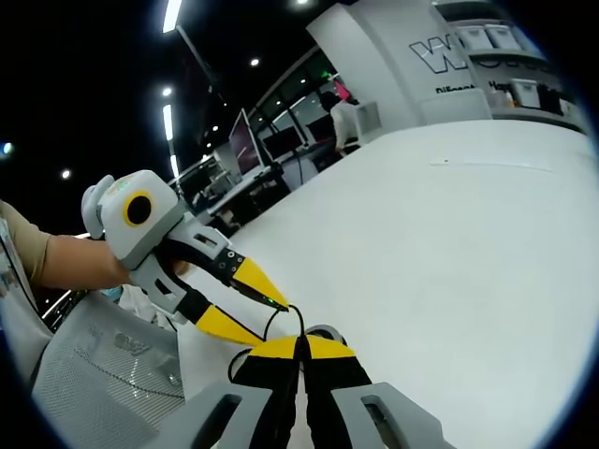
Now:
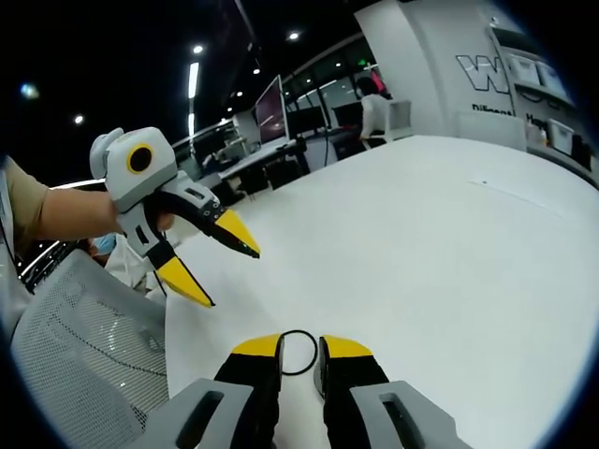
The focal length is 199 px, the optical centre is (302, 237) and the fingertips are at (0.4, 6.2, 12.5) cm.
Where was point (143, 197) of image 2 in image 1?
[152, 249]
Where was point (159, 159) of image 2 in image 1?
[160, 205]
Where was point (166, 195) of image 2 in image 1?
[175, 242]
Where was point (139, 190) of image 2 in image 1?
[145, 243]
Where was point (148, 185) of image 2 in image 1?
[153, 236]
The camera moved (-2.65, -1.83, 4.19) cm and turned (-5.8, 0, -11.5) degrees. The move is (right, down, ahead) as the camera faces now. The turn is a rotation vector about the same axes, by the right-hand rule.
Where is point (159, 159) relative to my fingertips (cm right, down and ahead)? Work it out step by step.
Match in image 1: (160, 205)
Lens distortion: too large to triangulate
Depth by eye ≈ 14.0 cm
Right of the camera ≈ -13.3 cm
Down from the camera ≈ -7.3 cm
Offset = (right, down, depth) − fingertips = (-13.3, -7.3, 14.0) − (0.4, 6.2, 12.5) = (-13.7, -13.5, 1.5) cm
Would closing now pinch that exact spot? no
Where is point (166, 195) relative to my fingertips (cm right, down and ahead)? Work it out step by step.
Match in image 1: (175, 242)
Lens distortion: too large to triangulate
Depth by eye ≈ 16.1 cm
Right of the camera ≈ -13.5 cm
Down from the camera ≈ -4.2 cm
Offset = (right, down, depth) − fingertips = (-13.5, -4.2, 16.1) − (0.4, 6.2, 12.5) = (-13.9, -10.4, 3.6) cm
Would closing now pinch that exact spot? no
